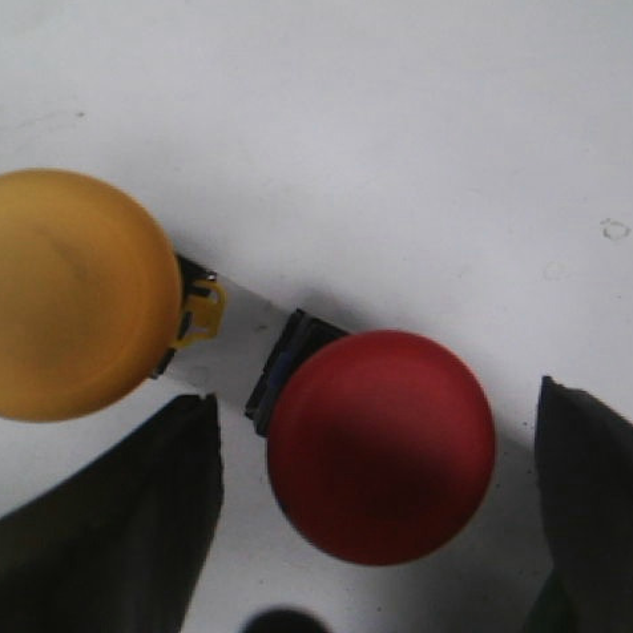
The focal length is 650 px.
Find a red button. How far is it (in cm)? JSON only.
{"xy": [380, 440], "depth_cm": 10.7}
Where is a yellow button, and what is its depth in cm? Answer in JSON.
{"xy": [67, 281], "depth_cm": 9.9}
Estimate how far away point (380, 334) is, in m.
0.110
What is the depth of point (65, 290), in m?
0.098
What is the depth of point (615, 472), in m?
0.095
